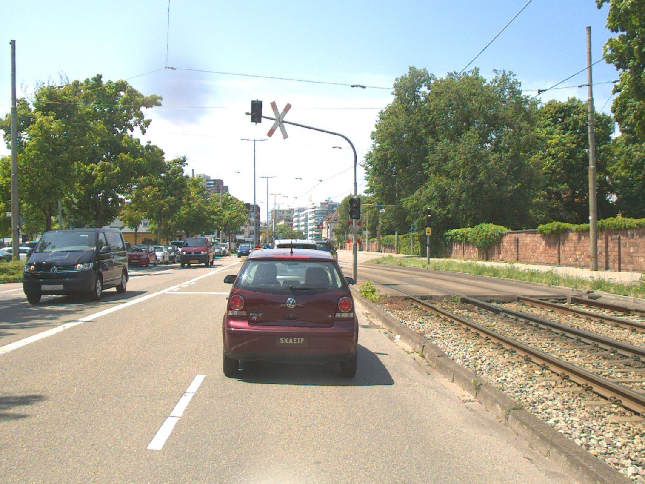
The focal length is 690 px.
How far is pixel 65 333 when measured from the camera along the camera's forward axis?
11.4 m

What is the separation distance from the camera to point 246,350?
296 inches

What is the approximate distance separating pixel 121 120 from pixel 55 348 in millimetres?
42842

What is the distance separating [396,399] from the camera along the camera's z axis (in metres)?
7.07

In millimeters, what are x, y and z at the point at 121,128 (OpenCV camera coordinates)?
(-13271, -7145, 45108)

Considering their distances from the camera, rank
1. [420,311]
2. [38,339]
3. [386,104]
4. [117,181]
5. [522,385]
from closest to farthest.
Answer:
[522,385] → [38,339] → [420,311] → [117,181] → [386,104]

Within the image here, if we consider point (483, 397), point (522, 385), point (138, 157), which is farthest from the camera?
point (138, 157)

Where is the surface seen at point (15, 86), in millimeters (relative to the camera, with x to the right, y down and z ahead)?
(-14606, -7069, 32336)

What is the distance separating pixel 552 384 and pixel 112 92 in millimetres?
41348

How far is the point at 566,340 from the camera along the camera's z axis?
1144 cm

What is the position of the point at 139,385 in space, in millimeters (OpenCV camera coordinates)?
(-1984, 1477, 7396)

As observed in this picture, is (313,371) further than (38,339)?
No

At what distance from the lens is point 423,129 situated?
6665 cm

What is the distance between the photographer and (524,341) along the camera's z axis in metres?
11.5

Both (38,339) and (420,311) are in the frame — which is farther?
(420,311)

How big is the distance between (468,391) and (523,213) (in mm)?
62588

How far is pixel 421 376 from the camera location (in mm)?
8614

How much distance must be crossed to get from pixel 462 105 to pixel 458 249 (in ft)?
45.2

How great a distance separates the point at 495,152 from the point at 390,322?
52598mm

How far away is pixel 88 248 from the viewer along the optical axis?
18.9 m

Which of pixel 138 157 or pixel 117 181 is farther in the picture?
pixel 138 157

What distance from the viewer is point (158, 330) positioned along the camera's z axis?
39.2 feet

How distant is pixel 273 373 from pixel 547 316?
8.83 metres
